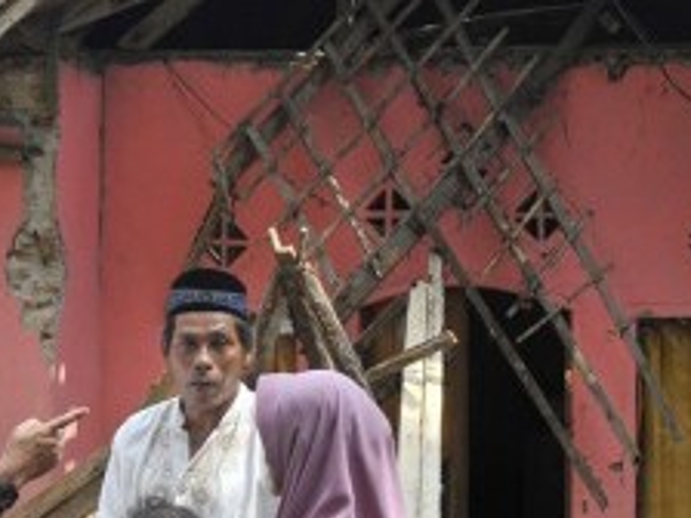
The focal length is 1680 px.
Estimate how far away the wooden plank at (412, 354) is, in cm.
612.1
